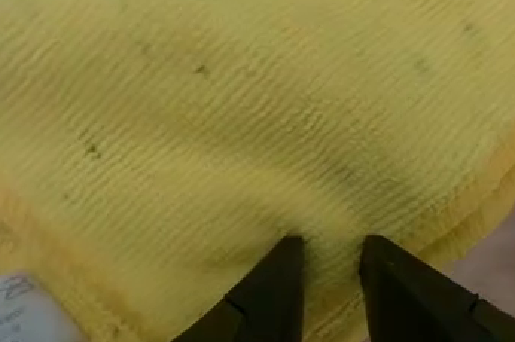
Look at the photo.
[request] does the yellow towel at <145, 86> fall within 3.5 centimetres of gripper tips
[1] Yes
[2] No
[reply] 2
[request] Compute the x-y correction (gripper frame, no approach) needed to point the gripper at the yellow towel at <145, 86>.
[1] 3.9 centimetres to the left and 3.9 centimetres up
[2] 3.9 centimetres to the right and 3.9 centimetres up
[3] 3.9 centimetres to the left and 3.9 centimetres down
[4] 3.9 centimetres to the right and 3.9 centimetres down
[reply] 1
